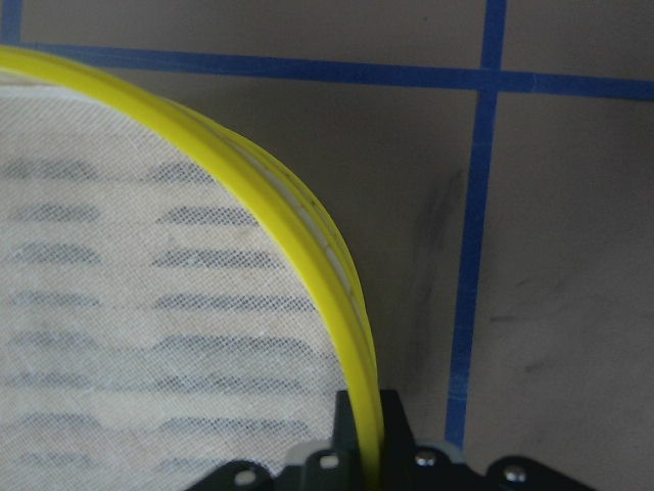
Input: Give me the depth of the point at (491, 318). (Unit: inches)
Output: 9.4 in
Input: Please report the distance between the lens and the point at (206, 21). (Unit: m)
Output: 0.233 m
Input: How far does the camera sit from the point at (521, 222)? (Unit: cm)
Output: 23.5 cm
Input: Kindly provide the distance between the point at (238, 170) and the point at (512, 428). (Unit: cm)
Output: 21.0 cm
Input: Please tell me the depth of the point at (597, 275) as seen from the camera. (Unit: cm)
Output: 23.6 cm
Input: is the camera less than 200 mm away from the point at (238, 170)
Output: yes
